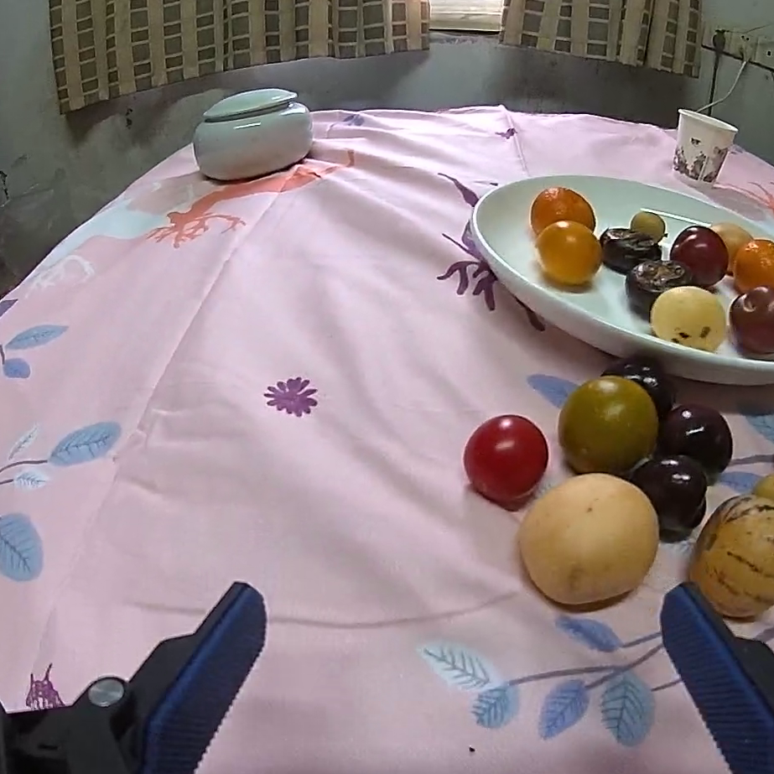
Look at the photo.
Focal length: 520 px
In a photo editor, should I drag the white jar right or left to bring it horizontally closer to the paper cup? right
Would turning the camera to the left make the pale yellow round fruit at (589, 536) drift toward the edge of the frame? yes
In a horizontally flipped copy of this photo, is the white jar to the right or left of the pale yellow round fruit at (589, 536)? right
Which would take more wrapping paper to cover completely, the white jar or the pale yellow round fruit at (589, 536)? the white jar
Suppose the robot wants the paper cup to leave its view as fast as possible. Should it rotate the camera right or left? left
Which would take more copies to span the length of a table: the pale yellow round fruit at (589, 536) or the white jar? the pale yellow round fruit
